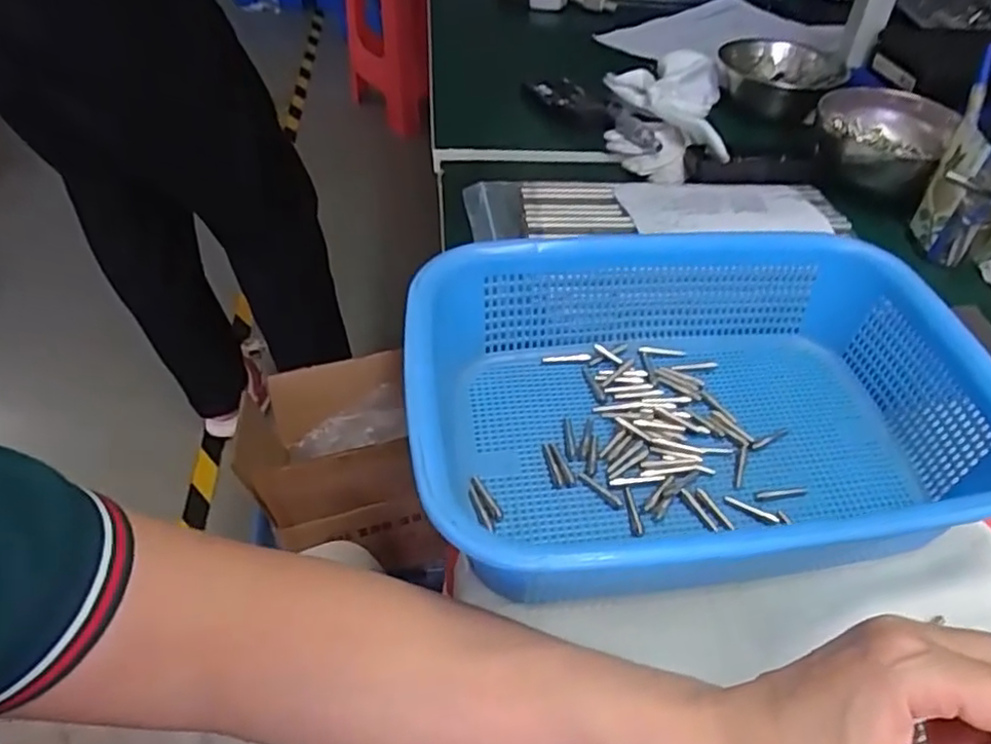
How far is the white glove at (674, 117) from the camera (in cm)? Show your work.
Edges: (673, 51), (673, 184)
Physical size ≈ 12.6 cm
Size in the image = 184 − 51 = 133 px
Focal length ≈ 670 px
Distance from the camera = focal length × physical size ÷ size in the image = 670 × 12.6 ÷ 133 = 63.5 cm
